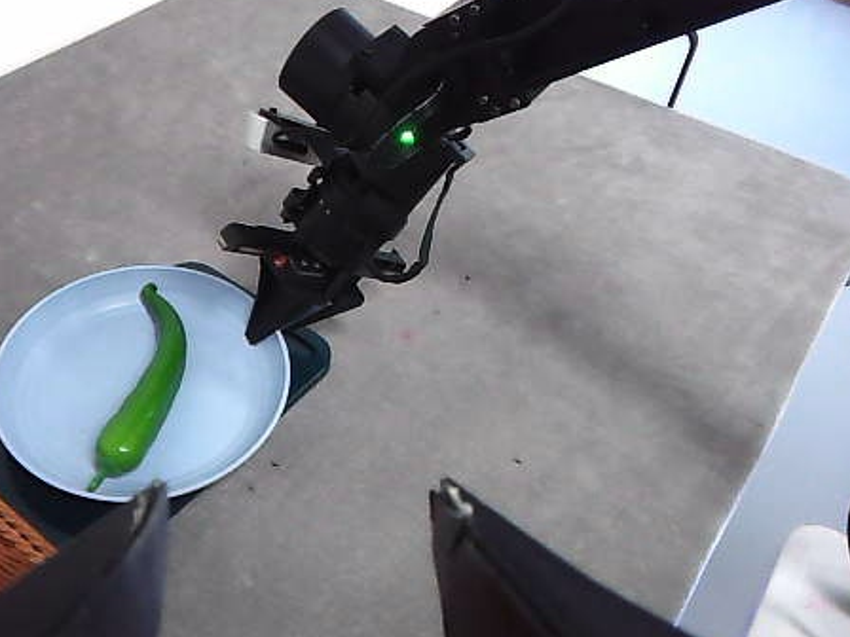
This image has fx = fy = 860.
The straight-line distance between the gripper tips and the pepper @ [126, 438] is 43.4 cm.
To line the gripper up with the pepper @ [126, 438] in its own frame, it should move 11.3 cm left and 18.2 cm down.
